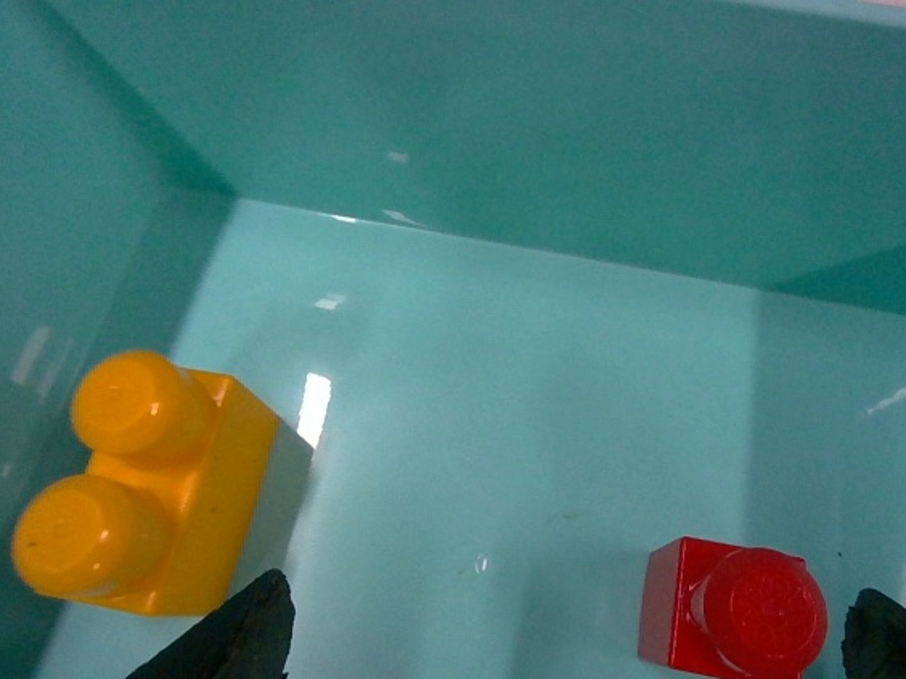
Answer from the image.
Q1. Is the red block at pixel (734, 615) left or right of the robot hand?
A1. right

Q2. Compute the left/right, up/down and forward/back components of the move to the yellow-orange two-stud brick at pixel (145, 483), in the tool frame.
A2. 96 millimetres to the left; 24 millimetres down; 46 millimetres forward

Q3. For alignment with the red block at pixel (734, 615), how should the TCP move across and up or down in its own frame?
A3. 37 millimetres to the right; 33 millimetres down

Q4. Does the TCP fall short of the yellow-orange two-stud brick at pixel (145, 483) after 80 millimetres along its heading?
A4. no

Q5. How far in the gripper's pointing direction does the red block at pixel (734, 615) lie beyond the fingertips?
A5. 15 millimetres

